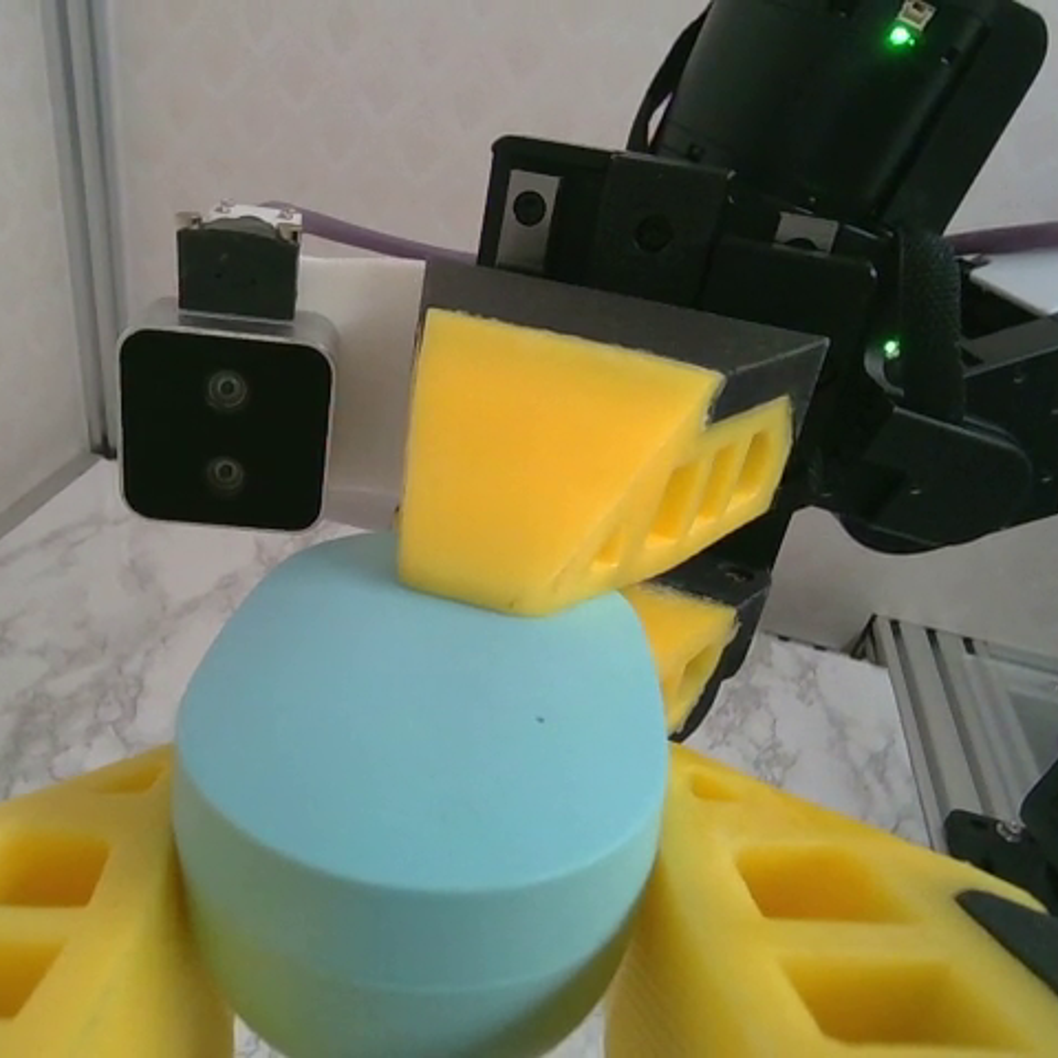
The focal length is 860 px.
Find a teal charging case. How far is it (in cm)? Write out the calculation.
Pixel: (419, 794)
Opposite edges: (175, 795), (662, 795)
Size in the image = 662 - 175 = 487 px
True size ≈ 3.6 cm
Distance = focal length · true size / size in the image = 860 · 3.6 / 487 = 6.4 cm
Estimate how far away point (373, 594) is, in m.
0.082
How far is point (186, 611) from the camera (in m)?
0.641
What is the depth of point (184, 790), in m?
0.063
